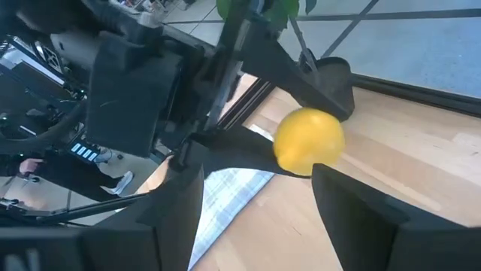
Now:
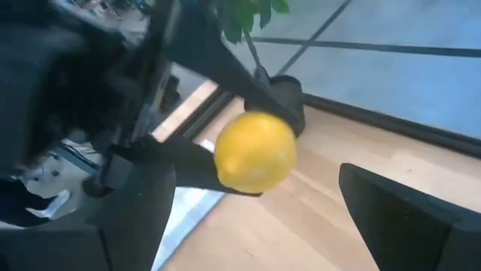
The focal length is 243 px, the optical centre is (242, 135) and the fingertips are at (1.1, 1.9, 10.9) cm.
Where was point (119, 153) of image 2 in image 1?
[196, 140]
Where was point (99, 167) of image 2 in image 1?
[182, 150]
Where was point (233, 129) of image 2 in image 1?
[289, 123]
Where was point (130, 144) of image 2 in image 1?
[204, 132]
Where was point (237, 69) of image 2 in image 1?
[292, 70]
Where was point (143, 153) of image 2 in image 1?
[213, 140]
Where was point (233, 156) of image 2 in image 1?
[291, 146]
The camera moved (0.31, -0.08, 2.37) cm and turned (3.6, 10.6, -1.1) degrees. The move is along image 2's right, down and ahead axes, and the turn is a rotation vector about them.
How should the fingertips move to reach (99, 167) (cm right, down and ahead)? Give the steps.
In image 1: (182, 150)
Lens distortion: small, but the parallax is too slight for a reliable depth
Estimated depth ~ 14.2 cm
Right of the camera = (x - centre x) * depth / focal length = (99 - 242) * 14.2 / 243 = -8.4 cm
Down from the camera = (y - centre y) * depth / focal length = (167 - 135) * 14.2 / 243 = 1.9 cm
From the fingertips = (right, down, depth) - fingertips = (-8.4, 1.9, 14.2) - (1.1, 1.9, 10.9) = (-9.5, 0.0, 3.3) cm
Would closing now pinch that exact spot? no
